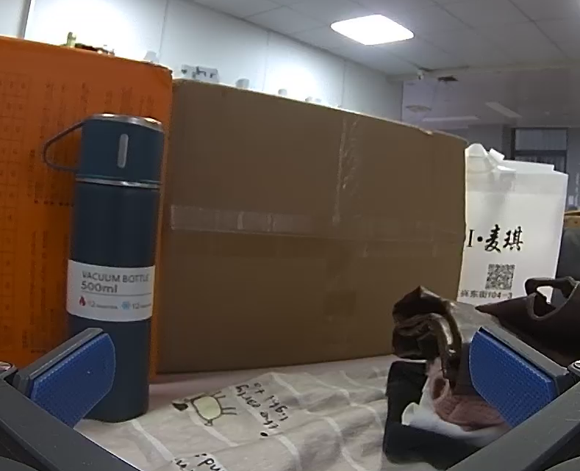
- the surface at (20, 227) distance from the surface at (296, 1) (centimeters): 429.1
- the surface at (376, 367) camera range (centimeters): 58.7
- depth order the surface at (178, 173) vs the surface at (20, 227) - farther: surface at (178, 173)
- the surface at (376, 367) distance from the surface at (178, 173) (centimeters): 29.6
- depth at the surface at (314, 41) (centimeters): 518.4
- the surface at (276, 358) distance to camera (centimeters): 56.8
